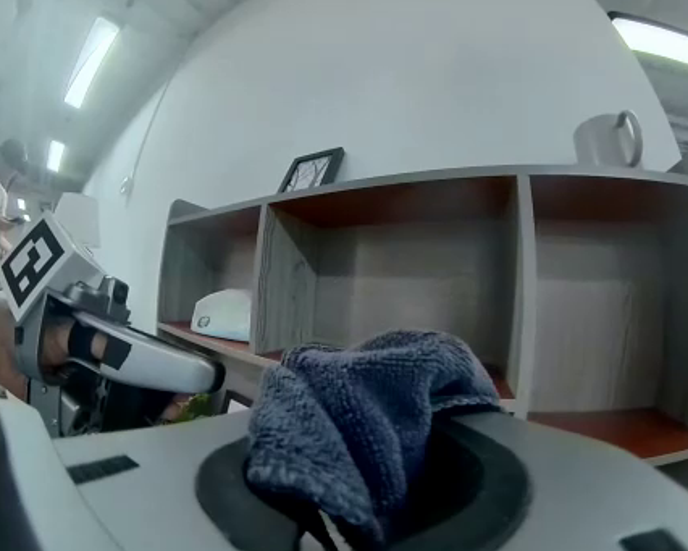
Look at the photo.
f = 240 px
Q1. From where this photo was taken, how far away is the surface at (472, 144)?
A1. About 0.325 m.

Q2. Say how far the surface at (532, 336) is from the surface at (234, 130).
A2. About 0.831 m.

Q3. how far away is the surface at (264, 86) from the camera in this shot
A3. About 0.614 m.

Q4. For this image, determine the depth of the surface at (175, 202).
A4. About 0.496 m.

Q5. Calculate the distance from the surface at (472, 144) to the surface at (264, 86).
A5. About 0.639 m.

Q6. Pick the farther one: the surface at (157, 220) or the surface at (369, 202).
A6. The surface at (157, 220).

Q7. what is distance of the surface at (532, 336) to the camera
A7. About 0.170 m.

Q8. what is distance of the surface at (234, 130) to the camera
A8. About 0.640 m.

